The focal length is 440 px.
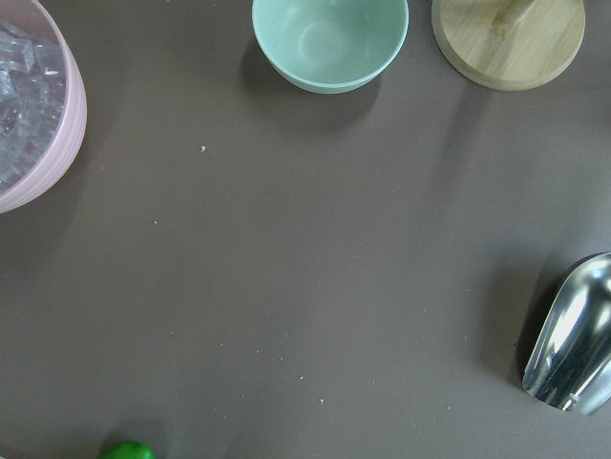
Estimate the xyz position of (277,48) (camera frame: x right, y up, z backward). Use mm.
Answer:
(-27, 165, -406)

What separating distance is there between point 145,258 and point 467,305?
0.980ft

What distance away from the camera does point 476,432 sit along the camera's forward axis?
1.283 feet

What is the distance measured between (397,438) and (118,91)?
41.3 centimetres

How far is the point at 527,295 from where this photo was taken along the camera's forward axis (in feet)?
1.336

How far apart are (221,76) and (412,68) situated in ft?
0.616

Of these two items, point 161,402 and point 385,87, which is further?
point 385,87

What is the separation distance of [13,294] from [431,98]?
1.415 feet

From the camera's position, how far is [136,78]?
1.404ft

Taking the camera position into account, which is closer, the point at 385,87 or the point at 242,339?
the point at 242,339

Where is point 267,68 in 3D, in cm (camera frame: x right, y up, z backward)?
(-3.8, 15.6, -43.1)

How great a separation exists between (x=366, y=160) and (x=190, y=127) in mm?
171

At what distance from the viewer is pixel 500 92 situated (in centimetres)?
43.1

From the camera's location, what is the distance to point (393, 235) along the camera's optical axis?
412mm

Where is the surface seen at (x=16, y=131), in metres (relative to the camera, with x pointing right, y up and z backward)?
(-0.227, 0.076, -0.345)

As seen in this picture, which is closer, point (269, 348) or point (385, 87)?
point (269, 348)

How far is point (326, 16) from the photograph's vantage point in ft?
1.392

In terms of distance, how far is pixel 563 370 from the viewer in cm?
38.4

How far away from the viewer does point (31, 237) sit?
0.408 metres

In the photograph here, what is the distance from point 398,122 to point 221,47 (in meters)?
0.189

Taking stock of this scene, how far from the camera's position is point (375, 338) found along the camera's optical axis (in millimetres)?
400
